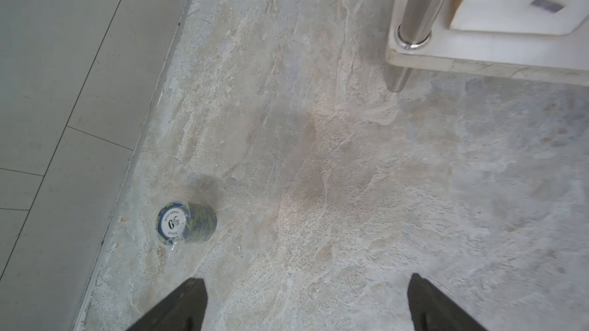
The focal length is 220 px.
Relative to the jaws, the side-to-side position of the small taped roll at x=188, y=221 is 11.3 centimeters to the left.
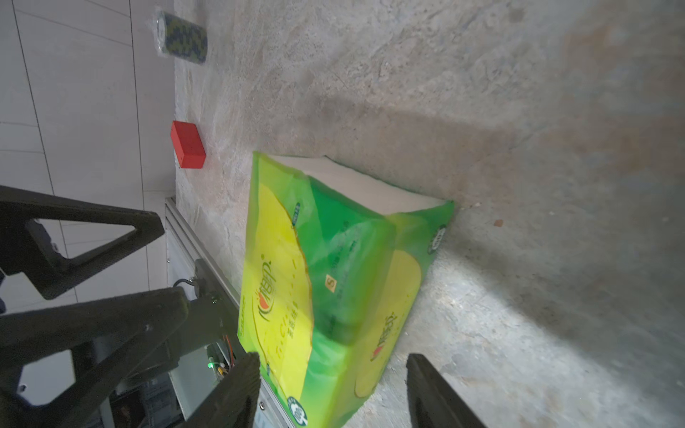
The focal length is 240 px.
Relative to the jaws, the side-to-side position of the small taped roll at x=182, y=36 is 18.6 centimeters to the left.
